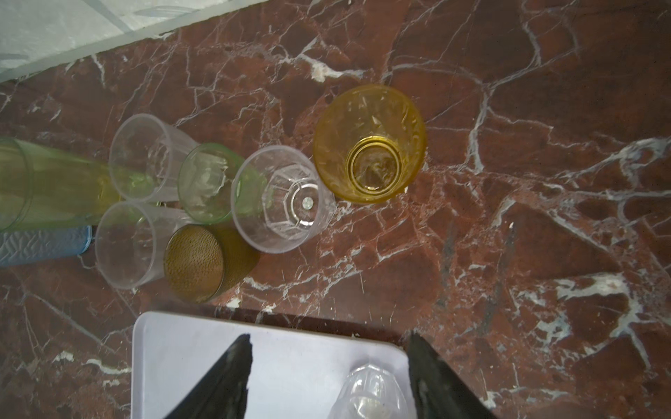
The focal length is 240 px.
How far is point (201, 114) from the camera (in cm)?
33.0
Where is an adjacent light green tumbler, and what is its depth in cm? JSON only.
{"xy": [57, 188], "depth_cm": 22.7}
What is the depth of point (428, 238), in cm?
24.7
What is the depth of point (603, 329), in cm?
20.7
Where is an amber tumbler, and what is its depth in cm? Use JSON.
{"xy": [210, 258], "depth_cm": 22.6}
